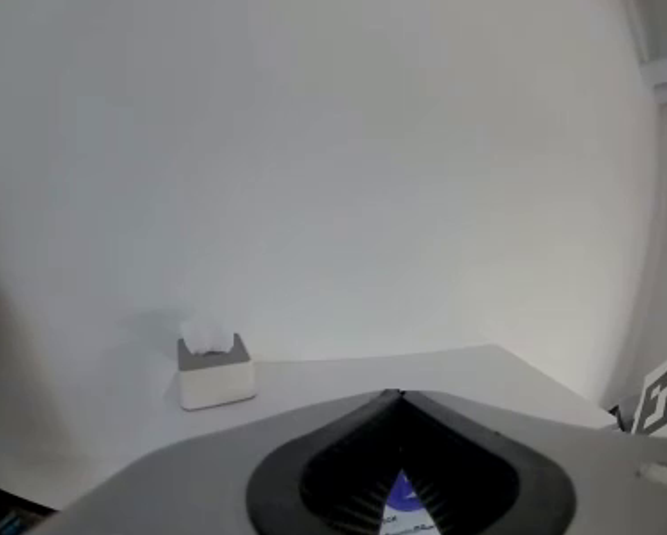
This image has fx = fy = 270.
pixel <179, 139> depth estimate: 43.2 cm
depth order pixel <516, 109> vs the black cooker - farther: black cooker not visible
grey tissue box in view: yes
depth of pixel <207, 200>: 46.6 cm
